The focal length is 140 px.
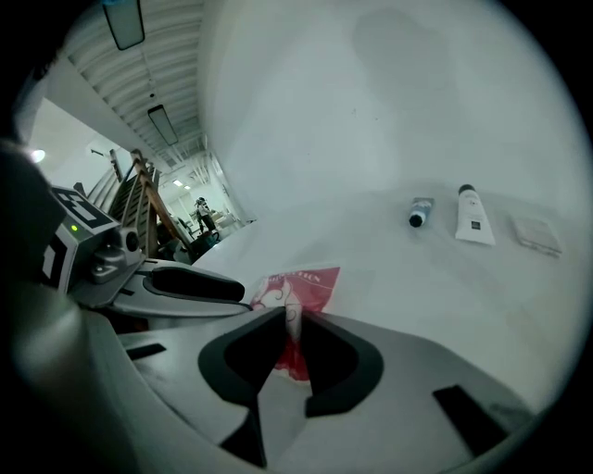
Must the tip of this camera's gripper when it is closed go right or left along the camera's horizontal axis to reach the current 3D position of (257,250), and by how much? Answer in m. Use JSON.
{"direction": "left", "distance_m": 0.071}

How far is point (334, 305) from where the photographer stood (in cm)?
12.5

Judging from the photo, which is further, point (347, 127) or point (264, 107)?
point (264, 107)

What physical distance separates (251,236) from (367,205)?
284 mm

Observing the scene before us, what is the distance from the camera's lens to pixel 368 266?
0.141 meters

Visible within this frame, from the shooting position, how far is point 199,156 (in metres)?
2.728

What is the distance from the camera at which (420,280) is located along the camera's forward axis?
0.324 feet

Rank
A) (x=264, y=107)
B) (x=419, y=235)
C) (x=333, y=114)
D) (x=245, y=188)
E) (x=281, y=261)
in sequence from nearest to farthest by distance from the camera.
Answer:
(x=419, y=235)
(x=281, y=261)
(x=333, y=114)
(x=264, y=107)
(x=245, y=188)

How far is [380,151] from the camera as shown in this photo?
0.280 metres

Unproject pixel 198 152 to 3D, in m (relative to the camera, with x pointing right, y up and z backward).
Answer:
(-2.204, 1.925, -2.535)

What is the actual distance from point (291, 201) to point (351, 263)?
0.675 m

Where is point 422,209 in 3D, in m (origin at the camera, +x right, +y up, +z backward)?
(0.173, 0.035, -0.147)

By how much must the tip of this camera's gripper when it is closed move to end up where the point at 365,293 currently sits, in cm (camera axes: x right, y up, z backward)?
(7.3, -0.1, -0.9)

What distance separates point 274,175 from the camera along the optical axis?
775 mm

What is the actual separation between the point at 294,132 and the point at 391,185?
16.05 inches

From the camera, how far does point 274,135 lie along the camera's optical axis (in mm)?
568

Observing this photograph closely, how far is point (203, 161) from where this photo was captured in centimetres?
284.8

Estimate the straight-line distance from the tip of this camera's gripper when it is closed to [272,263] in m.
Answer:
0.117

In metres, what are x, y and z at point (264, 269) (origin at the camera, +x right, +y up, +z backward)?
(-0.048, -0.054, -0.213)

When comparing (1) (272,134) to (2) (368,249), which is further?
(1) (272,134)

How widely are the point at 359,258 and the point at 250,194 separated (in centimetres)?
141.9

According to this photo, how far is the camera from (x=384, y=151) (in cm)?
27.1

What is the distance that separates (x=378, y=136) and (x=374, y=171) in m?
0.091

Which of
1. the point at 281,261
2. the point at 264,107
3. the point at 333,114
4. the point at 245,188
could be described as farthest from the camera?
the point at 245,188

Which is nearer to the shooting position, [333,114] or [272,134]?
[333,114]

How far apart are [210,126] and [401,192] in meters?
2.142
